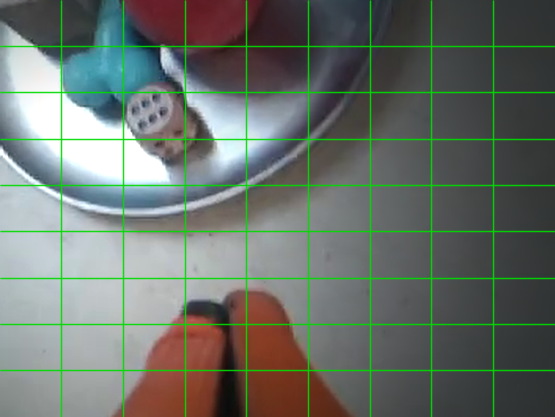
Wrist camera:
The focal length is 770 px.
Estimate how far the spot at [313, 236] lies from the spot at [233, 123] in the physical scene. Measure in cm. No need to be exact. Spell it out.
eight centimetres
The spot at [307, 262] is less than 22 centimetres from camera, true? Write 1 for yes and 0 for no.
0
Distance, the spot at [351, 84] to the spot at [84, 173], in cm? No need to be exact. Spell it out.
fifteen centimetres
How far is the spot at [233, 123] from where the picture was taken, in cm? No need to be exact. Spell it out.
forty-one centimetres
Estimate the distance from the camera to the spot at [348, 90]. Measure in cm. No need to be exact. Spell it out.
thirty-eight centimetres
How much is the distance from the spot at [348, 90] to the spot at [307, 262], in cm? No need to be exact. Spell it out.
nine centimetres
